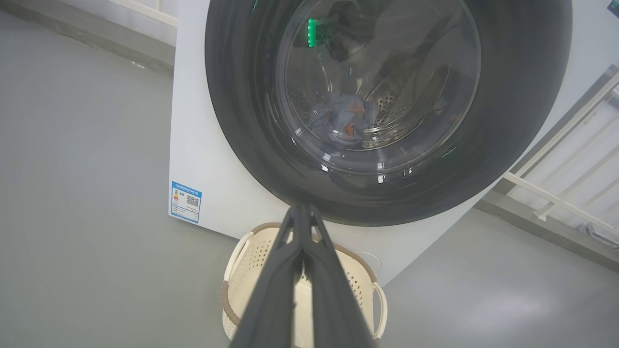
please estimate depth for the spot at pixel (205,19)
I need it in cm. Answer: The camera is 32.4 cm from the spot at pixel (205,19).
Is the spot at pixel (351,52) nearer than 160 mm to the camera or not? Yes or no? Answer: No
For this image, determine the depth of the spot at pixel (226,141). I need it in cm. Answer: Roughly 43.5 cm.
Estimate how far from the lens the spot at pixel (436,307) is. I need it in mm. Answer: Roughly 704 mm.
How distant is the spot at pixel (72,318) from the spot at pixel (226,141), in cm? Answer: Looks like 39.7 cm.
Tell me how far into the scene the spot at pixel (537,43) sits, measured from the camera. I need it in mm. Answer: Maybe 270 mm.
